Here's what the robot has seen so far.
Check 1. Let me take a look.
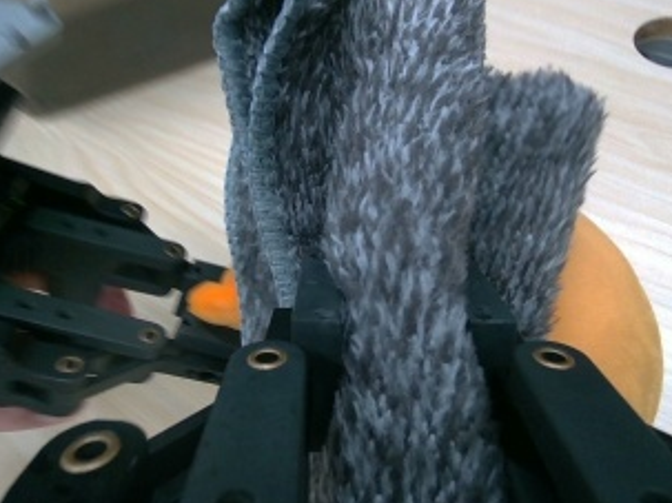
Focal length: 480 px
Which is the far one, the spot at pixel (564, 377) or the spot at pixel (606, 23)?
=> The spot at pixel (606, 23) is further.
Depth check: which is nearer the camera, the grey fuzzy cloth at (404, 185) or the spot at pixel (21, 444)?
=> Going with the grey fuzzy cloth at (404, 185).
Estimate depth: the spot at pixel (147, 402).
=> Around 24.2 centimetres.
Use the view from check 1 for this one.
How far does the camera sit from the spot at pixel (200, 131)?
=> The camera is 33.1 centimetres from the spot at pixel (200, 131).
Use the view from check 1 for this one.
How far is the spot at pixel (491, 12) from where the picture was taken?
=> It's about 34.6 centimetres away.
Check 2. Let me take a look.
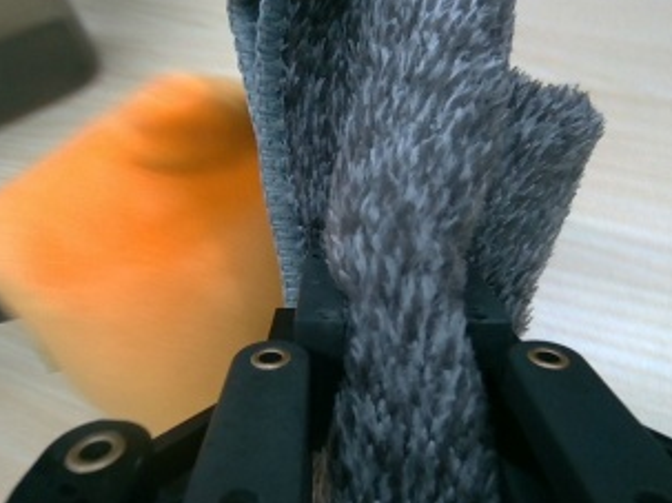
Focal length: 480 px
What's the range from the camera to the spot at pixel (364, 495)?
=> 6.7 centimetres or so.
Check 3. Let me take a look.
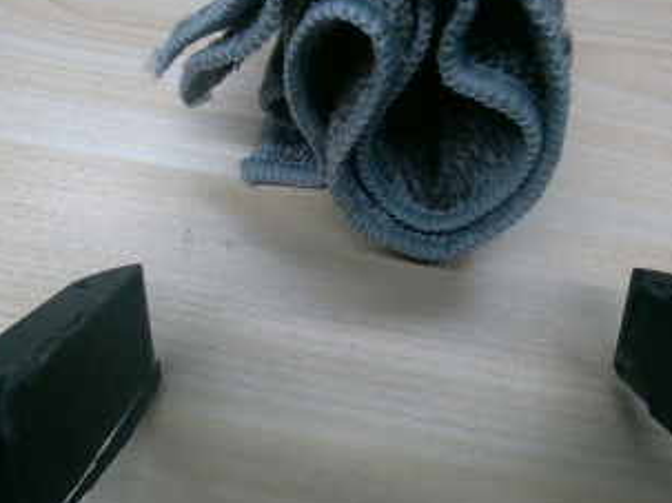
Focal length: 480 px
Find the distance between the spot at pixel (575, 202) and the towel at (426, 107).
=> Around 4.7 centimetres.
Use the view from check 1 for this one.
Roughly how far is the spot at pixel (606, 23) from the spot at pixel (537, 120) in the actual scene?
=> Straight line: 29.7 centimetres.
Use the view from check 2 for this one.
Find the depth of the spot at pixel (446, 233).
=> The depth is 7.5 centimetres.
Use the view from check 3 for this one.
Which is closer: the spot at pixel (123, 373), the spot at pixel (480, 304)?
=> The spot at pixel (123, 373), it seems.
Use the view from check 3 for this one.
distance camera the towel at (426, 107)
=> Around 10.1 centimetres.
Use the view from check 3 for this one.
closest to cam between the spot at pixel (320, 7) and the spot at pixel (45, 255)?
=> That would be the spot at pixel (320, 7).
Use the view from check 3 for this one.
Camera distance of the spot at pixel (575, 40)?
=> That's 14.7 centimetres.
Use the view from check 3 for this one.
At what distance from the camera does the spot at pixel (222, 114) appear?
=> 12.9 centimetres.
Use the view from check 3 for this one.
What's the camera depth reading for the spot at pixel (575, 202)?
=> Depth: 11.9 centimetres.
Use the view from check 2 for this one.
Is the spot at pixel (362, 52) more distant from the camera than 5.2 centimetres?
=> yes
